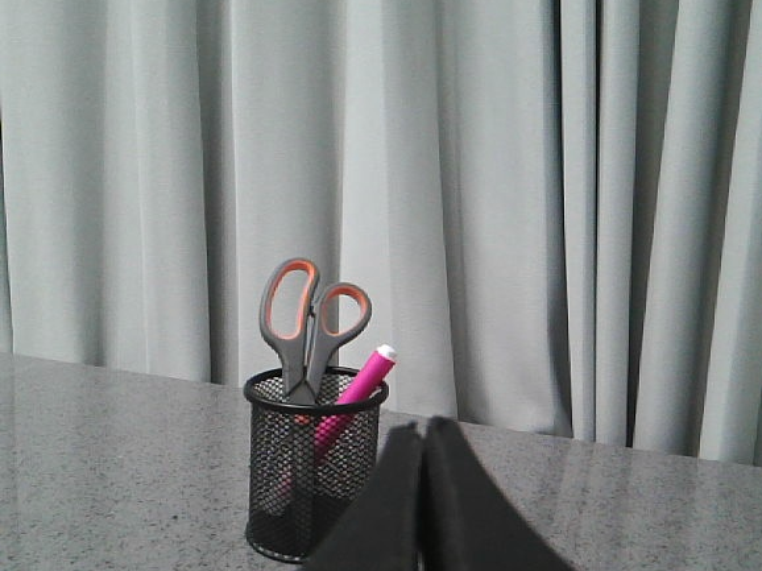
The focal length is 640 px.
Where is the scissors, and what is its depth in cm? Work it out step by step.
Pixel: (313, 323)
Endpoints: (260, 310), (336, 350)
Apparent span = √((336 - 260)² + (350 - 310)²) = 86 px
Physical span ≈ 5.9 cm
Distance = focal length · physical span / apparent span = 640 · 5.9 / 86 = 43.9 cm
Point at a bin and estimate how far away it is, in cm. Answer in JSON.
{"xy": [292, 474], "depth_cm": 38.1}
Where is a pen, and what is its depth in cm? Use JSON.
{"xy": [359, 389], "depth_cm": 41.5}
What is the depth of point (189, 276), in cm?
71.1
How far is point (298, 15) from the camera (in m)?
0.649
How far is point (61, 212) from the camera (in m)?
0.750
